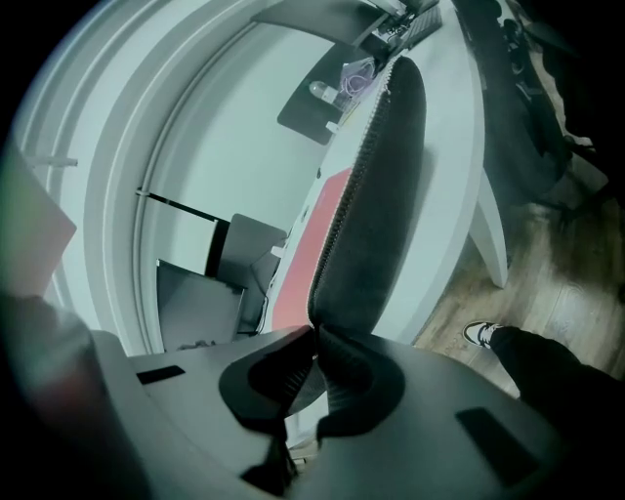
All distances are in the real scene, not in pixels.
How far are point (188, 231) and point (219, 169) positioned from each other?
44.2 cm

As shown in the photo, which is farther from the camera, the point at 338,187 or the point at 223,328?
the point at 223,328

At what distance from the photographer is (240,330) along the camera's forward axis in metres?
0.720

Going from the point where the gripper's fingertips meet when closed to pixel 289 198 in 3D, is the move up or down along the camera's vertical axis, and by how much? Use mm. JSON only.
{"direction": "up", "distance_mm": 379}

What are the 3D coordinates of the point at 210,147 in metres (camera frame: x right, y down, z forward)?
(-0.623, -0.632, 0.685)

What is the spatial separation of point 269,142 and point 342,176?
0.733 meters

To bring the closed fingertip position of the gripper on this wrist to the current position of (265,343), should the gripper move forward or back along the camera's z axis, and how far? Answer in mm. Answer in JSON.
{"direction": "back", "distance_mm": 37}

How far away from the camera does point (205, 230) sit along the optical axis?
2.699 feet

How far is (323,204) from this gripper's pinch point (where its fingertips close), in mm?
300

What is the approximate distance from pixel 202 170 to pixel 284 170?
1.676 feet

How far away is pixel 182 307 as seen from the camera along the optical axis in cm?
48.0

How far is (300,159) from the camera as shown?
811 mm

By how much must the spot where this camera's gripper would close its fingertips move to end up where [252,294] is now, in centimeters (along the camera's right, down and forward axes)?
(-28.9, 15.1, 57.4)

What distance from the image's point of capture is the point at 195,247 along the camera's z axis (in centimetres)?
83.6

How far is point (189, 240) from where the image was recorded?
815mm

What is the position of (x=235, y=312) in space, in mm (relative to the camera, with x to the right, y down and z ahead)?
(-320, 250, 550)

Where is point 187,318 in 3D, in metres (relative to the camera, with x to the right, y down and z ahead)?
(-0.547, 0.287, 0.499)

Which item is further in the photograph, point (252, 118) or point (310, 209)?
point (252, 118)

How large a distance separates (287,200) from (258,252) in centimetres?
40.5

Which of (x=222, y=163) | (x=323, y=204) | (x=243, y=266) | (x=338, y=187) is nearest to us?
(x=338, y=187)

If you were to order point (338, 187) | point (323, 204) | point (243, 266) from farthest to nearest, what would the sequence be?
point (243, 266)
point (323, 204)
point (338, 187)

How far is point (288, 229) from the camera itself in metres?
0.925

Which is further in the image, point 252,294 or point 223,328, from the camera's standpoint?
point 252,294

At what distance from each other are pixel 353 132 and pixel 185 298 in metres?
0.838

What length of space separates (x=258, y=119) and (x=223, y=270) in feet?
2.914

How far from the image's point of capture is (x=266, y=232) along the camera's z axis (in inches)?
24.30

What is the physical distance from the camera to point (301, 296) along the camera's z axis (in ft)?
0.942
